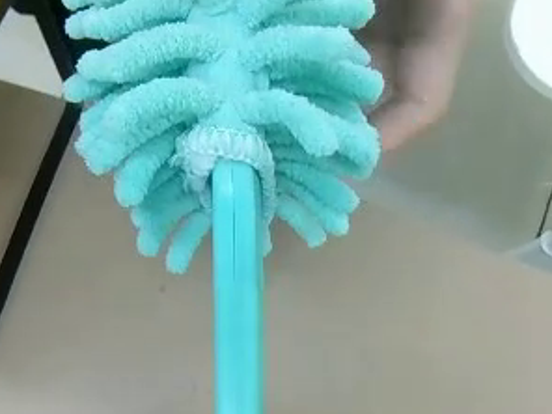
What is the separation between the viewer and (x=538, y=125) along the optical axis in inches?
59.03

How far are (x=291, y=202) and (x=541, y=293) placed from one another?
0.329 meters

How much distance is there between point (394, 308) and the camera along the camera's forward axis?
413 millimetres

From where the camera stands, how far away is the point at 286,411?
15.30 inches

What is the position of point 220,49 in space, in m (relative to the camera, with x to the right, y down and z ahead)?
(-0.011, -0.033, 0.136)

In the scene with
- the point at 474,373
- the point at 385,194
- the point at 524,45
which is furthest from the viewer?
the point at 385,194

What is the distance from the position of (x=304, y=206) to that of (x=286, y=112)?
1.22 inches

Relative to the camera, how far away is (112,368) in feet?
1.256

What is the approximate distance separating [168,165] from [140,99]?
0.016m

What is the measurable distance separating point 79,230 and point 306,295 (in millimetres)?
146

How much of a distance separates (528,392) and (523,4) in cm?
29.8

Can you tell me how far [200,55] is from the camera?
0.135 metres

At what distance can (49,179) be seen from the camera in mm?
406

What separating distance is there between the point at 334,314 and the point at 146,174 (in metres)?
0.287

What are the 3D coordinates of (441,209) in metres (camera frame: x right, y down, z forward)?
(0.352, 0.000, 1.411)

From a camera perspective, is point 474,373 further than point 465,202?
No

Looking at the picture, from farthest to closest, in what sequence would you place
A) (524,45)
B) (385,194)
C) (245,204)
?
(385,194) > (524,45) > (245,204)

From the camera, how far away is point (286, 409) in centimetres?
38.9

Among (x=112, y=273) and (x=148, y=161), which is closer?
(x=148, y=161)

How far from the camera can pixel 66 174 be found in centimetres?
41.1

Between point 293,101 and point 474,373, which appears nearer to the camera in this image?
point 293,101

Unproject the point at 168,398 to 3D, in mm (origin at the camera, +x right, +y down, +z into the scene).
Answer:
(-63, 113, 382)

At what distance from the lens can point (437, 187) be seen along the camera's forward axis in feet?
4.672
